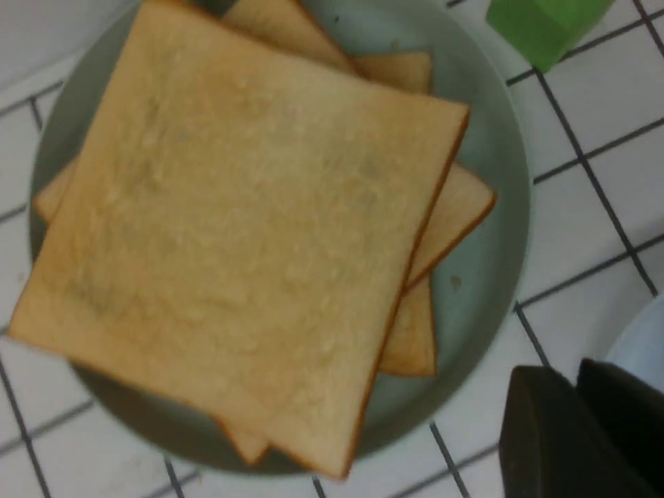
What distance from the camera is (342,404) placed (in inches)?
7.65

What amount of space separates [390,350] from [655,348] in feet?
0.326

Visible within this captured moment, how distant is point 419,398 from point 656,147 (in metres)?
0.143

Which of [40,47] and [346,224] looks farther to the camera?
[40,47]

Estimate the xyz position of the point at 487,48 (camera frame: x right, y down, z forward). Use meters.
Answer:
(0.064, -0.083, 0.261)

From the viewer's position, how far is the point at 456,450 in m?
0.234

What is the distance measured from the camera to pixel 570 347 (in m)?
0.240

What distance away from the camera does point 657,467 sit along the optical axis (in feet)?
0.298

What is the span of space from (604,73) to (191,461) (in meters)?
0.228

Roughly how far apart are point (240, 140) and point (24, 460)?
15.3 centimetres

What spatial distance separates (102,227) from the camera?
20.9 cm

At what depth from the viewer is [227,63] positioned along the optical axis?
21.7 centimetres

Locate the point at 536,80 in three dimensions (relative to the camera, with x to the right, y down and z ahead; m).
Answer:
(0.087, -0.072, 0.268)

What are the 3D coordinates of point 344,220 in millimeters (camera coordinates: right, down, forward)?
(4, -9, 205)

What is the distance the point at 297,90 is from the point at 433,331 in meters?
0.098

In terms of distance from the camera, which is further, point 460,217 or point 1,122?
point 1,122

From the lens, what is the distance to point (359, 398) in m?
0.195

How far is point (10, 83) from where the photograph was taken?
26.9 centimetres

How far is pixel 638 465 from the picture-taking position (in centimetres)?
9.4

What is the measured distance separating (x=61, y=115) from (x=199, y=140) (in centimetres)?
7.2
